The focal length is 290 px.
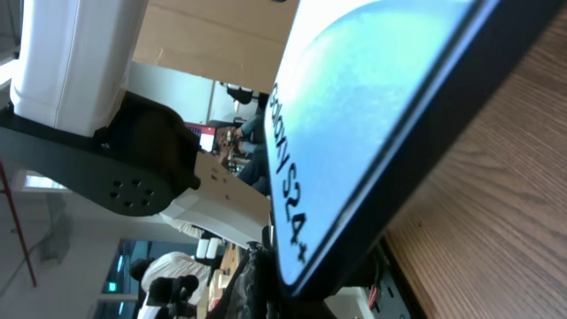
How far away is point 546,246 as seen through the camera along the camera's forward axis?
0.854 ft

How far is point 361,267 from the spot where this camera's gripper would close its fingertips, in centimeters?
37.9

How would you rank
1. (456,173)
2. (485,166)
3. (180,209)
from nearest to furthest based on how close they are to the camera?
(180,209) → (485,166) → (456,173)

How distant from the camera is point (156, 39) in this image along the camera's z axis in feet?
3.006

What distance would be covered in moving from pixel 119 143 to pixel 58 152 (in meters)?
0.040

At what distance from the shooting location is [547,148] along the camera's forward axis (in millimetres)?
271

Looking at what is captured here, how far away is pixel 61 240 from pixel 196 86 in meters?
3.477

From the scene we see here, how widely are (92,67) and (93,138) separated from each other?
5.6cm

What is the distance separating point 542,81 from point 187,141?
1.175ft

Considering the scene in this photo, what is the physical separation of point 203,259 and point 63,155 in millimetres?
2288

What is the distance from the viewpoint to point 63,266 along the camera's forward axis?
4515mm

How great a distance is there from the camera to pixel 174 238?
204.23 inches

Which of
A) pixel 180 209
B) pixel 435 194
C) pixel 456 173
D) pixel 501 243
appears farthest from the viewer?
pixel 435 194

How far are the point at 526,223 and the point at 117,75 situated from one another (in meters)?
0.381

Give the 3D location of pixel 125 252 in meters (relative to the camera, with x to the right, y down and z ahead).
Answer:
(-2.697, 1.622, 4.938)

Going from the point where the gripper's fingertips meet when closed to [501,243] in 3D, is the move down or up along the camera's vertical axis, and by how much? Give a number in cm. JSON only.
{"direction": "down", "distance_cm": 5.4}

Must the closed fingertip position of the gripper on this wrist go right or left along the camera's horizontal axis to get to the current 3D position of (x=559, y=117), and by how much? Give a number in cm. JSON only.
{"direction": "right", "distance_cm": 26.0}

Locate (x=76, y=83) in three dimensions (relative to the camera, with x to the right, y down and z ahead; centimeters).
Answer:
(-13.5, -4.9, 18.8)

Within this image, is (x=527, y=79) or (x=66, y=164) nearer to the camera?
(x=66, y=164)

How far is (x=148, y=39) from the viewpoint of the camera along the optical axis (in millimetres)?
916

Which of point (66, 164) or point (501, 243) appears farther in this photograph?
point (501, 243)

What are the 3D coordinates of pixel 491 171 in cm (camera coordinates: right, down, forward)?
(23.5, 1.5, 31.9)

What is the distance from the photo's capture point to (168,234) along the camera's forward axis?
17.133ft

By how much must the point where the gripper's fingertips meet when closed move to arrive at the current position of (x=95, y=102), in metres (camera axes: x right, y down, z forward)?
(-0.130, -0.074, 0.105)

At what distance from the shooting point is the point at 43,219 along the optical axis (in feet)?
14.926

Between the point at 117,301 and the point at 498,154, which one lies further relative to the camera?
the point at 117,301

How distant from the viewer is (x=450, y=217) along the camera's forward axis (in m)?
0.361
